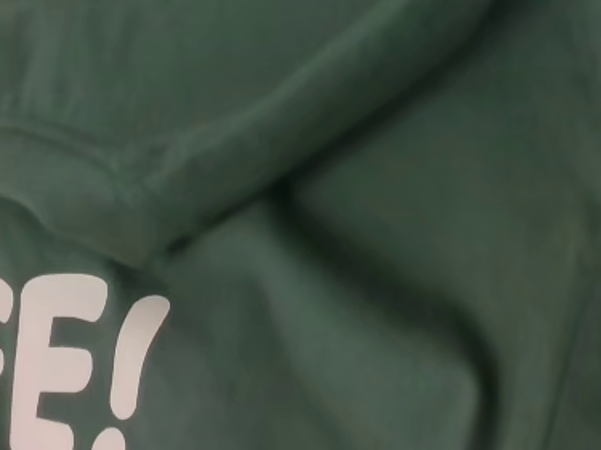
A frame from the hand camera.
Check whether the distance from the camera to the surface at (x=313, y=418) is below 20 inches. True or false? true
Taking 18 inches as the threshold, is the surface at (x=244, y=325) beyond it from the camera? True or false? false
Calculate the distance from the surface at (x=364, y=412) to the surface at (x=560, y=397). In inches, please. 1.9 inches
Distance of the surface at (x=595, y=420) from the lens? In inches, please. 8.4 inches
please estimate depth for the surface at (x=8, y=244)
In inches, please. 12.4 inches
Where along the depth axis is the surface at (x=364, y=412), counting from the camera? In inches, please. 9.4 inches
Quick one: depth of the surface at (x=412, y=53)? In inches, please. 9.1 inches
